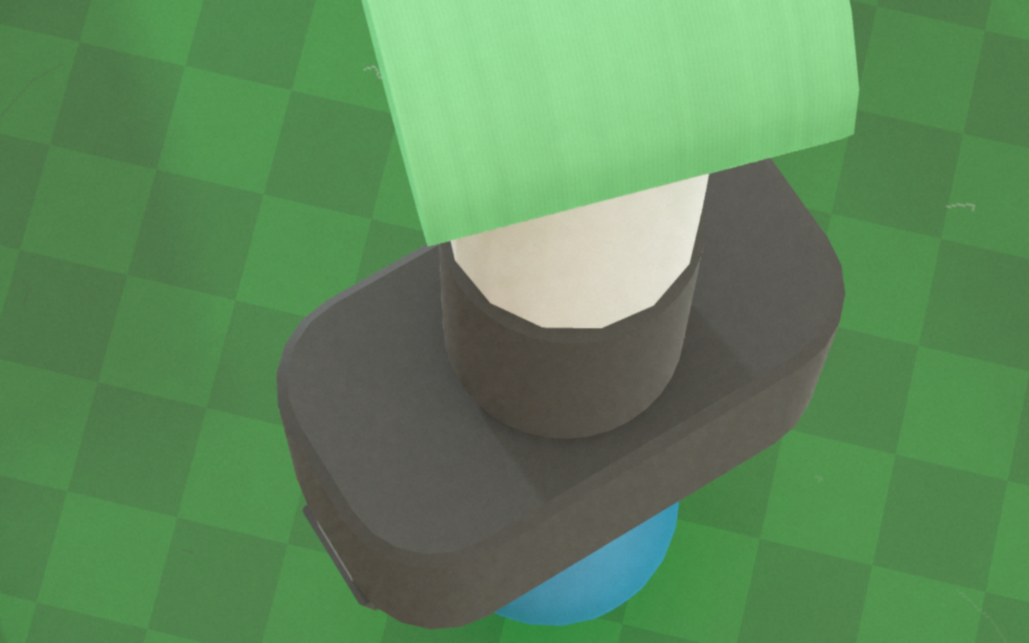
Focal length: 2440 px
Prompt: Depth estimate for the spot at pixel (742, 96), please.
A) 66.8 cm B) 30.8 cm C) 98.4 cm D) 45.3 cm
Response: B

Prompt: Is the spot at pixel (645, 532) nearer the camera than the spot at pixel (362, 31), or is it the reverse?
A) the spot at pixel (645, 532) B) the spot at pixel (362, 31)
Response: A

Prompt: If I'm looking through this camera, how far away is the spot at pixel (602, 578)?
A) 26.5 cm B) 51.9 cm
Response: B

